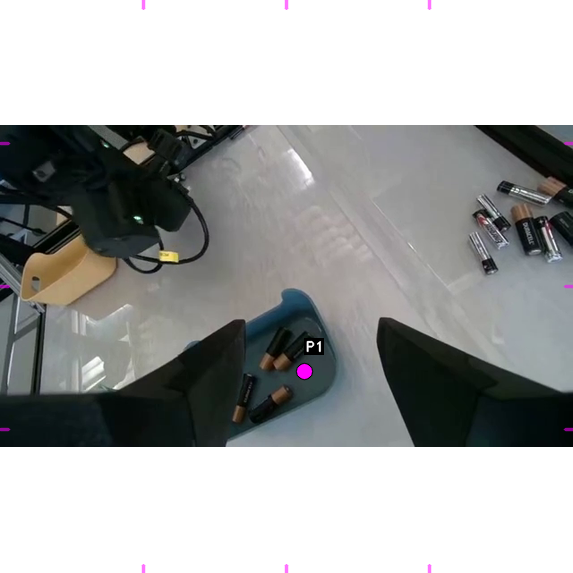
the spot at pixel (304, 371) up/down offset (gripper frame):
0.133 metres down
